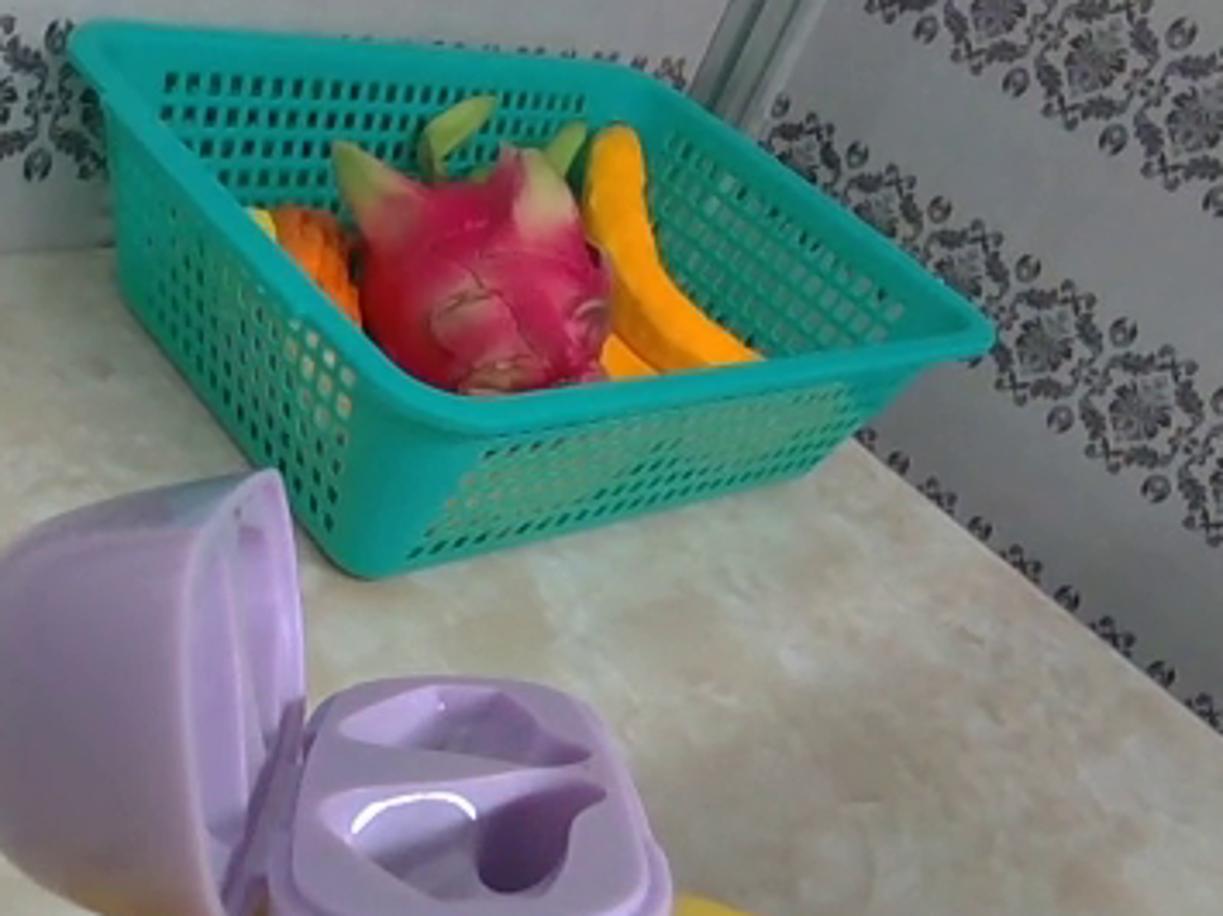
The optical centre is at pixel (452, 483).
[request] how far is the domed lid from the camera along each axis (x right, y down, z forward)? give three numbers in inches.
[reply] (-0.6, 0.3, 2.5)
